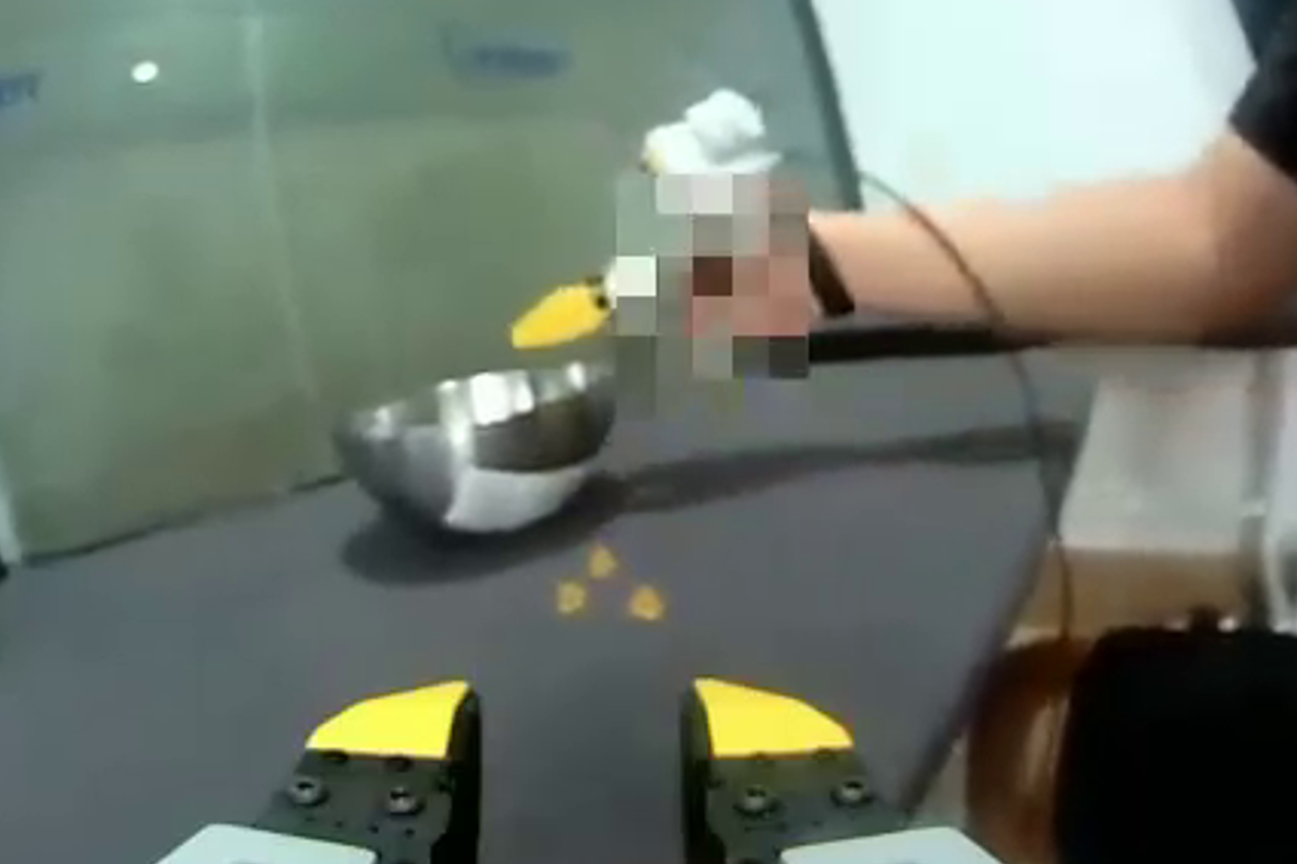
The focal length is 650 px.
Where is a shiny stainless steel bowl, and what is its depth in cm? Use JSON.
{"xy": [483, 453], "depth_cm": 35.9}
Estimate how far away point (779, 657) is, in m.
0.225
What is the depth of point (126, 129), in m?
0.576
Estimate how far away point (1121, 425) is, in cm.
109.4
